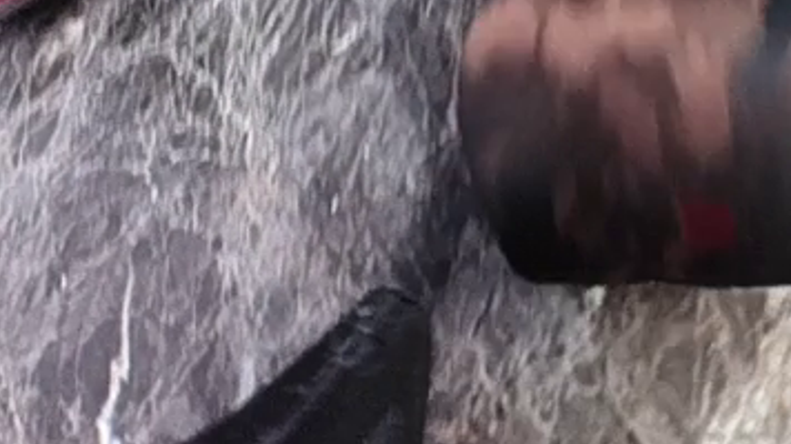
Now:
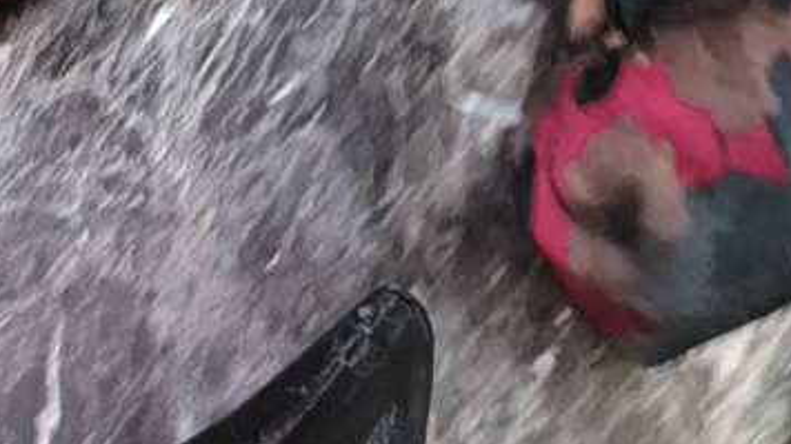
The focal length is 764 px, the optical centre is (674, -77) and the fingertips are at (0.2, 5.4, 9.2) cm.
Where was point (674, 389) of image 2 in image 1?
[722, 318]
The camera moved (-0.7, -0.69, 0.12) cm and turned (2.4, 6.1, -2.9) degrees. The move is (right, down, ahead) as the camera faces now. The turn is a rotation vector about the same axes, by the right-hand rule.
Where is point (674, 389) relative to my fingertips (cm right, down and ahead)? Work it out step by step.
Match in image 1: (722, 318)
Lens distortion: noticeable, but triangulation still works here
Corrected for the turn = (722, 318) rotated by (-2.4, -6.1, 2.9) degrees = (619, 360)
Parallax in x = 619 − 674 = -55 px
Pixels from centre = 619 − 674 = -55 px
Depth = (focal length × move right − pixels from centre × move ahead) / parallax = (764 × (-0.7) − (-55) × 0.12) / (-55) = (-534.8 − (-6.6)) / (-55) = -528.2 / (-55) = 9.6 cm
Right of the camera ≈ 0.0 cm
Down from the camera ≈ 6.7 cm
Offset = (right, down, depth) − fingertips = (0.0, 6.7, 9.6) − (0.2, 5.4, 9.2) = (-0.2, 1.3, 0.4) cm
Would the fingertips close on that exact spot? maybe
